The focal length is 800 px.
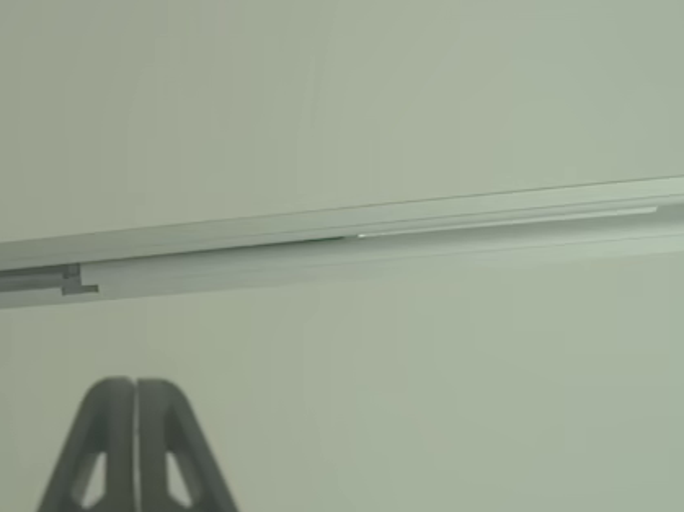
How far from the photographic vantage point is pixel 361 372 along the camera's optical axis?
2.444ft

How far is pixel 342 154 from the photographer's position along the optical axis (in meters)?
0.637

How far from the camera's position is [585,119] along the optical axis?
0.657 metres

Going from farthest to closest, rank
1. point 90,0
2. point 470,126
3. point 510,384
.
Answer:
point 510,384 → point 470,126 → point 90,0

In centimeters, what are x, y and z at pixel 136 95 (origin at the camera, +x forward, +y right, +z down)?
(57.8, -14.8, -11.7)

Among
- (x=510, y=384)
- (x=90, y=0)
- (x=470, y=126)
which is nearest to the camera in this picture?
(x=90, y=0)

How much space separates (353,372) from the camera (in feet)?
2.437

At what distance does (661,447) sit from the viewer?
2.795ft

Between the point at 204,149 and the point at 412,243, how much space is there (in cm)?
18.7

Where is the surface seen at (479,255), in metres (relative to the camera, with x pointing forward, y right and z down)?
(0.690, 0.105, 0.001)

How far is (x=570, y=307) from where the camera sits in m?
0.746

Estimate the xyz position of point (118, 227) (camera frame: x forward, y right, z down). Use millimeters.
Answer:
(627, -176, -23)

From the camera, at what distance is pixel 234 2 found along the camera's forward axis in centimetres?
56.7

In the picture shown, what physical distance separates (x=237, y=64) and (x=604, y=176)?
11.55 inches

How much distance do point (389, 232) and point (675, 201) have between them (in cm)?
20.6

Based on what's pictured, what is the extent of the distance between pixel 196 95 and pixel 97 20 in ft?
0.294

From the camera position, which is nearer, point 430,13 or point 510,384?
point 430,13

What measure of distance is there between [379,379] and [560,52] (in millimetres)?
307

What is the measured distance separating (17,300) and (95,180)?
0.398 feet

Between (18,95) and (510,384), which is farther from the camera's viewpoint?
(510,384)

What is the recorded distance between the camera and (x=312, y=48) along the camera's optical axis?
594 millimetres

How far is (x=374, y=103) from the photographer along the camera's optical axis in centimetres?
62.4
